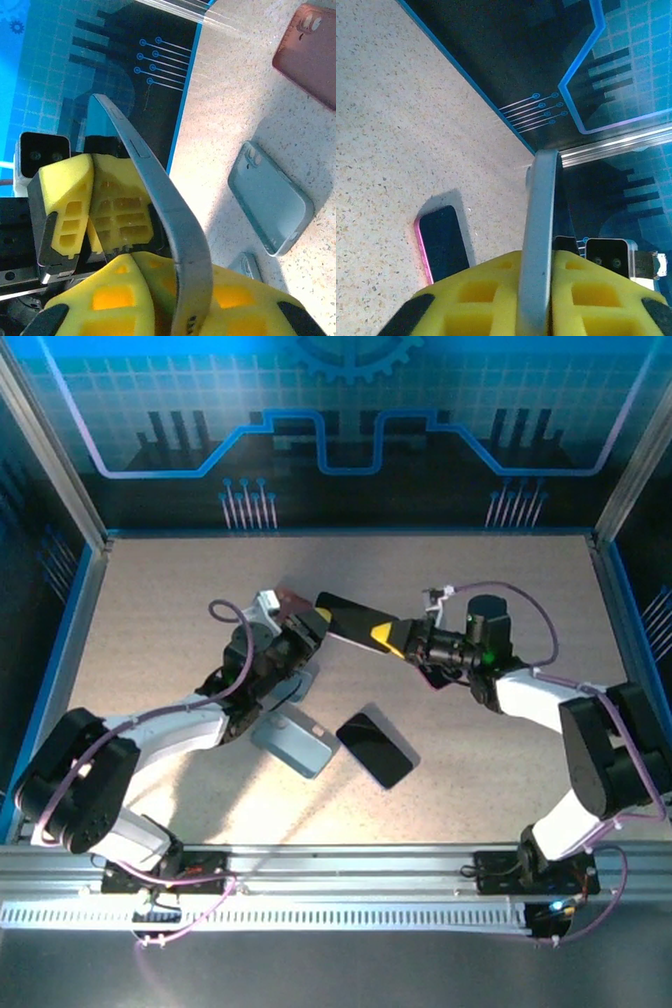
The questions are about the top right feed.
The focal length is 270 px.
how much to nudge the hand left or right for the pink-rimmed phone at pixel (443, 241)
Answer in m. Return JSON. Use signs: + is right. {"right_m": -0.112}
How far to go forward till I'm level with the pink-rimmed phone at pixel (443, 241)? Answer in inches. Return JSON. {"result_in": 7.2}
